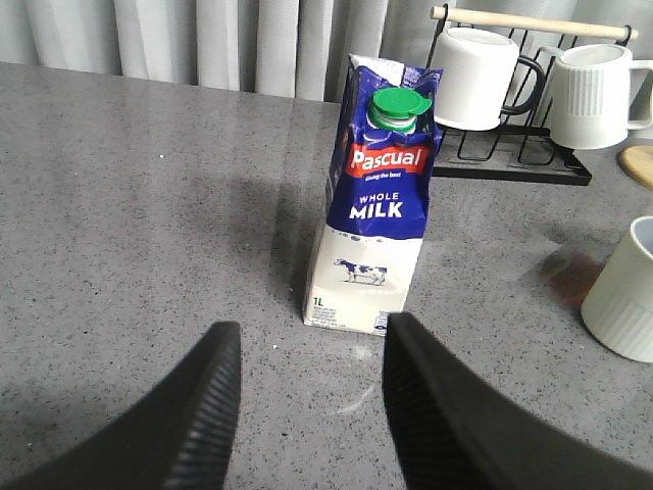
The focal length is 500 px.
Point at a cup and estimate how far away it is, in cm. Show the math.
Location: (476, 58)
Endpoints: (488, 32), (488, 129)
Size in the image = 129 − 32 = 97 px
True size ≈ 10.4 cm
Depth = focal length × true size ÷ size in the image = 500 × 10.4 ÷ 97 = 53.6 cm
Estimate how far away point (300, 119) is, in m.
0.689
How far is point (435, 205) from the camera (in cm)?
57.0
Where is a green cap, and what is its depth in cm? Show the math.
Location: (395, 107)
Endpoints: (371, 104), (422, 113)
Size in the image = √((422 − 371)² + (113 − 104)²) = 52 px
True size ≈ 3.1 cm
Depth = focal length × true size ÷ size in the image = 500 × 3.1 ÷ 52 = 29.8 cm
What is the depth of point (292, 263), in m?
0.460
